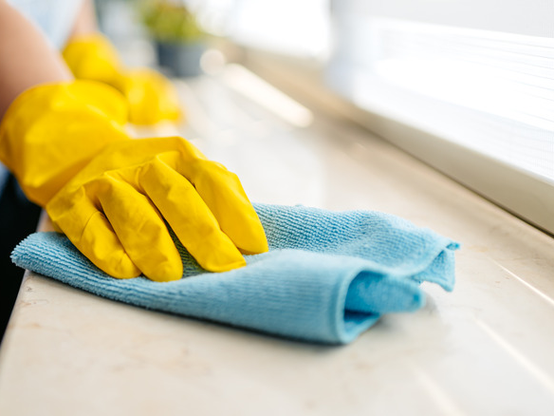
The span of the glove finger near x=189, y=217 from edge to edge is 2.7 centimeters.
The nearer to the camera, of the glove cuff near x=58, y=133 and the glove finger near x=189, y=217, is the glove finger.
Width-wise, the yellow rubber glove near x=124, y=186 comes in at 9.5 centimeters.
The plant pot is roughly 8.9 centimeters across.
The plant pot lies at roughly 131.6 centimeters from the camera.
